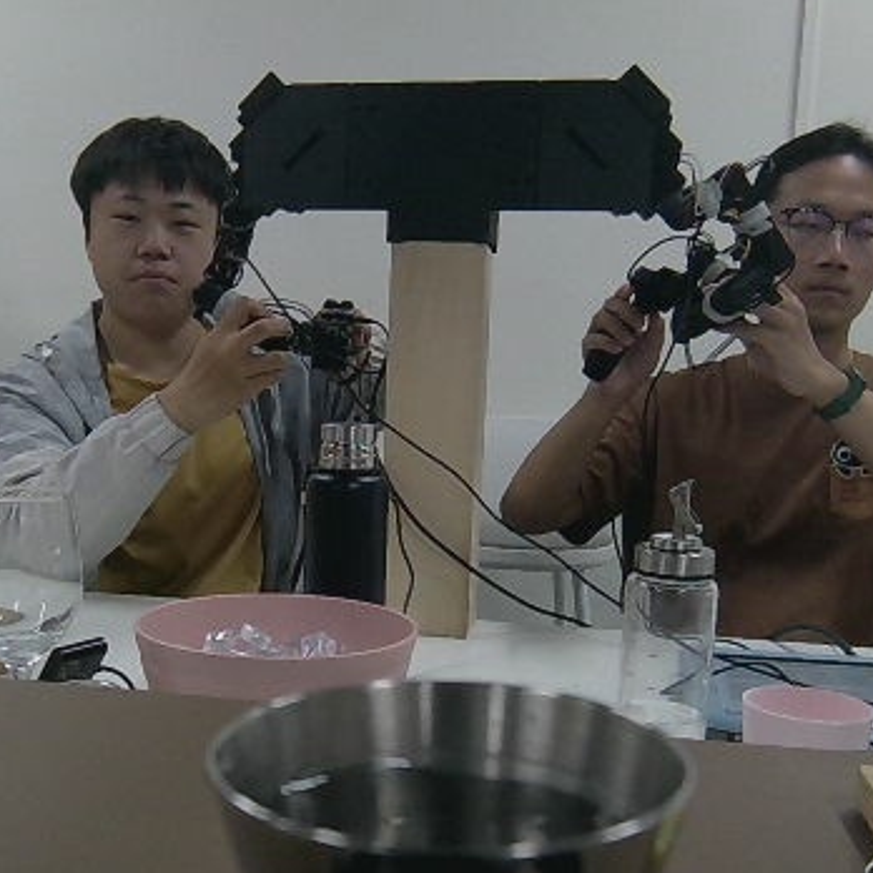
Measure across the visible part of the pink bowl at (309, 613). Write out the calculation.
Physical size ≈ 17.7 cm
Opposite edges: (139, 647), (412, 647)
Size in the image = 412 − 139 = 273 px
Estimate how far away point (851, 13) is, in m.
2.19
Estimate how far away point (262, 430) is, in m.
1.47
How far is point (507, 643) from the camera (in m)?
1.18
